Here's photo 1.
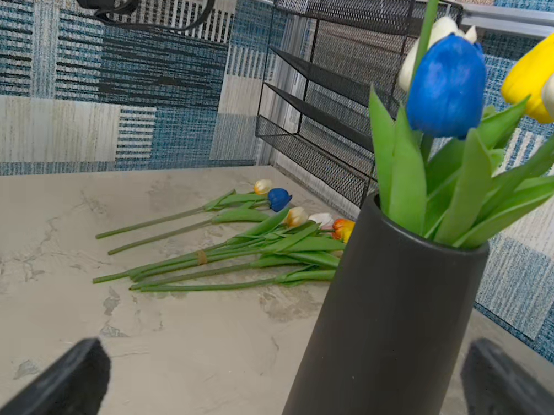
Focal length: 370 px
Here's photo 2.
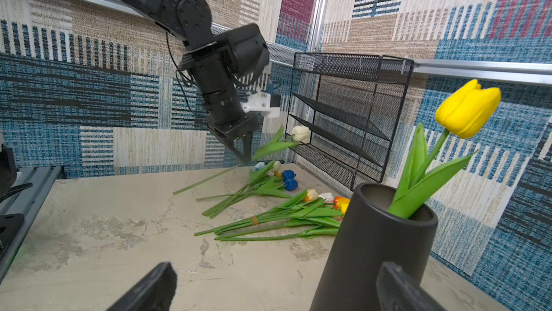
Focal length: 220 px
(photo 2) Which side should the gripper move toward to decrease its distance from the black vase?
Right
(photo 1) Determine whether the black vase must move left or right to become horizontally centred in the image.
Left
